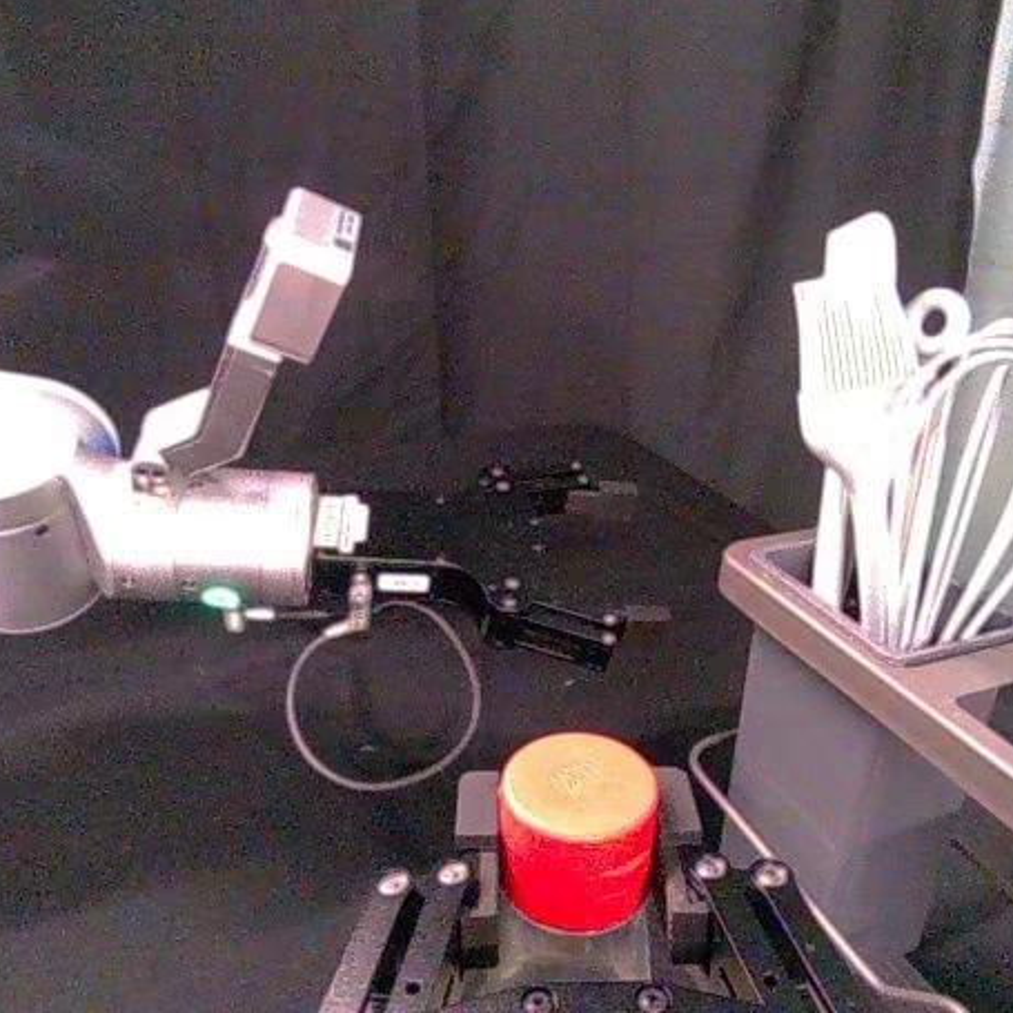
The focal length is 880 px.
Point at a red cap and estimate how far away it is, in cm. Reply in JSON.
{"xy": [579, 838], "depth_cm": 13.0}
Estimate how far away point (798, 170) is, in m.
0.803
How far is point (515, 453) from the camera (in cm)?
81.7
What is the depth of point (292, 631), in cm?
50.6
